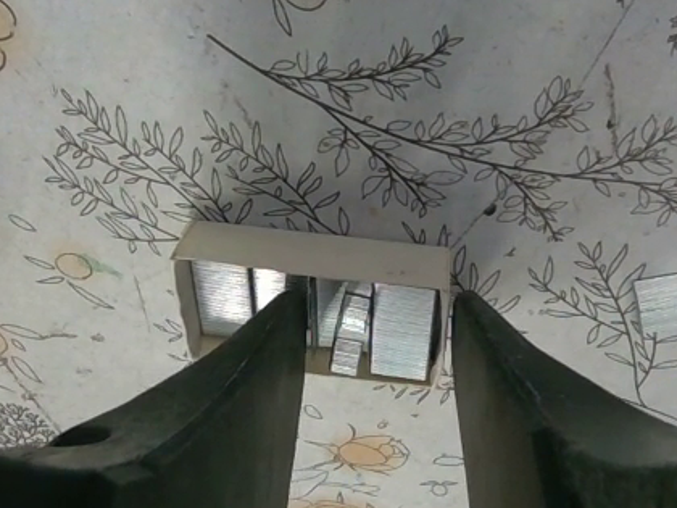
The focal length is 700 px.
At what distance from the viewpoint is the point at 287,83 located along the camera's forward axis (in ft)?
0.414

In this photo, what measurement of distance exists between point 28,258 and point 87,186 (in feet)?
0.095

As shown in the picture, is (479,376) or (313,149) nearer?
(479,376)

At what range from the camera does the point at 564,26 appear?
112 mm

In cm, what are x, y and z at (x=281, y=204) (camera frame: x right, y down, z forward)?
(-1.2, -1.0, 14.4)

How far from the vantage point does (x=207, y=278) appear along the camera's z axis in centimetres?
15.0

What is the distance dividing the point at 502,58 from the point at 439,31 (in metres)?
0.012

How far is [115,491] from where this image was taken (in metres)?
0.047

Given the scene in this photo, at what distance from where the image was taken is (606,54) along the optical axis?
0.114 m

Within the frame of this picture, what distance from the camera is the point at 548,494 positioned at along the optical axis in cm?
6.2

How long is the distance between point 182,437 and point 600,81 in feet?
0.294

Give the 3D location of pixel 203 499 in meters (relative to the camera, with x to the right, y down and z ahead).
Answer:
(-0.013, 0.023, 0.069)

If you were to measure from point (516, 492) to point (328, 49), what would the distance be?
0.079m

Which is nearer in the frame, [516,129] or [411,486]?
[516,129]

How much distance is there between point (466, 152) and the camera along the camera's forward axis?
13.0cm

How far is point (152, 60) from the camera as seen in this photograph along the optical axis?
0.127 meters

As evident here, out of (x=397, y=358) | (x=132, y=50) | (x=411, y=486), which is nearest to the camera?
(x=132, y=50)

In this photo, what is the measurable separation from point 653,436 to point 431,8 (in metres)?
0.076

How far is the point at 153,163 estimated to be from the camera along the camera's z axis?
142 millimetres

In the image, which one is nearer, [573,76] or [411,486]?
[573,76]

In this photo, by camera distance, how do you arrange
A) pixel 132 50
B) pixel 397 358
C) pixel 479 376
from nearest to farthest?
pixel 479 376, pixel 132 50, pixel 397 358

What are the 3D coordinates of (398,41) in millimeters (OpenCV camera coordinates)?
(10, -37, 118)

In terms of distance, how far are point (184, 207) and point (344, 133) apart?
0.039 meters
